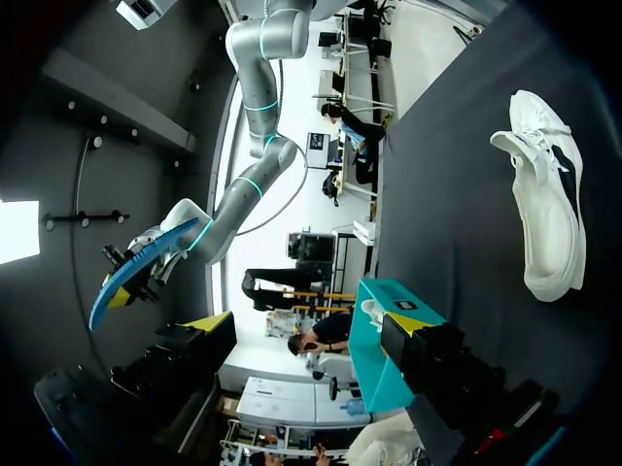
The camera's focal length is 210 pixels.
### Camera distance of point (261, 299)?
239.3 centimeters.

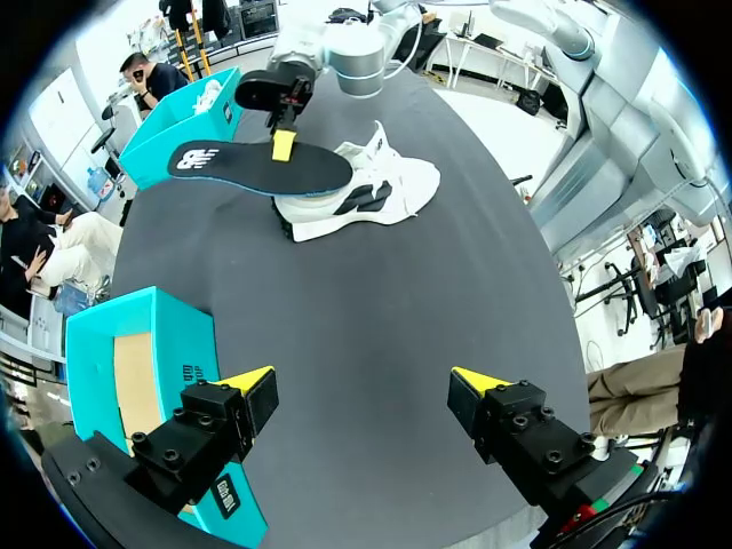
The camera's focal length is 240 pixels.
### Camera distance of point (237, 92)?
23.1 centimeters.

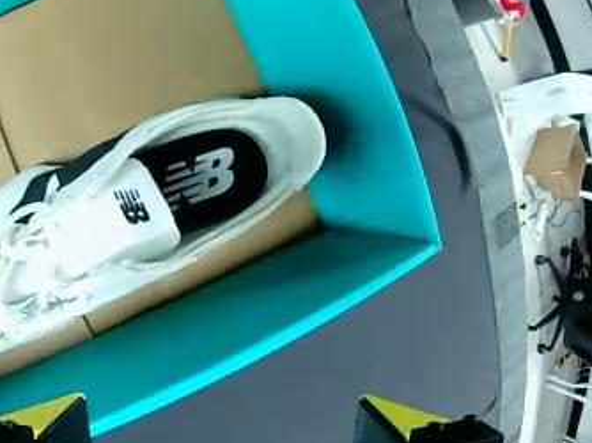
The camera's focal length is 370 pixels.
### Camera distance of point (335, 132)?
25.0 centimeters.

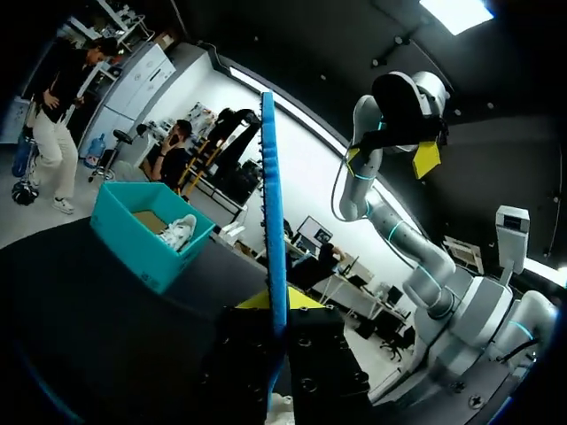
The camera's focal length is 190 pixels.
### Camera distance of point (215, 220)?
316.4 centimeters.

